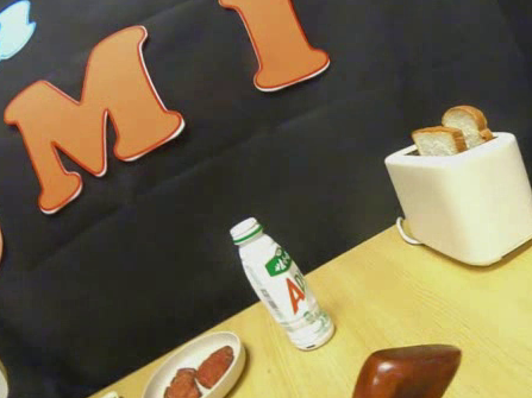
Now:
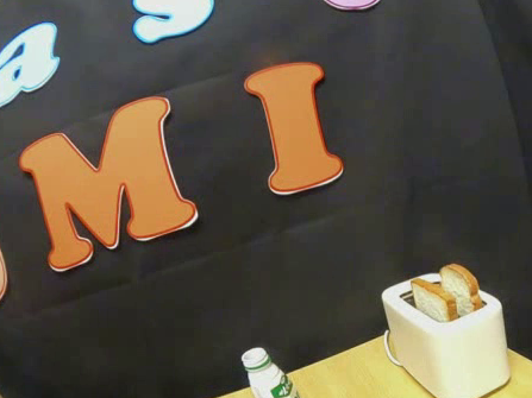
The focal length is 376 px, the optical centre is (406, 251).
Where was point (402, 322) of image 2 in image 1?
[409, 177]
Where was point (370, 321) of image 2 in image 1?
[382, 208]
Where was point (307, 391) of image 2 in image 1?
[317, 287]
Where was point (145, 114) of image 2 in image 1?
[123, 43]
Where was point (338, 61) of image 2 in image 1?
out of view
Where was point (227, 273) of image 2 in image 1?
[222, 181]
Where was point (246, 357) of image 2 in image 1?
[236, 228]
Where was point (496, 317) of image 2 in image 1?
[512, 149]
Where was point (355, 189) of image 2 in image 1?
[345, 79]
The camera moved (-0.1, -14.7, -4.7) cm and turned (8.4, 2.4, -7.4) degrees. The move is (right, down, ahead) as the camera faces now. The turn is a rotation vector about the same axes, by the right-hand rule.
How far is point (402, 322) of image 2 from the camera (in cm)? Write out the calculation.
Same point in image 1: (409, 177)
Lens distortion: too large to triangulate
Depth by eye: about 51.1 cm
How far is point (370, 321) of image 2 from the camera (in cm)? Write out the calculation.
Same point in image 1: (382, 208)
Lens distortion: too large to triangulate
Depth by eye: about 80.9 cm
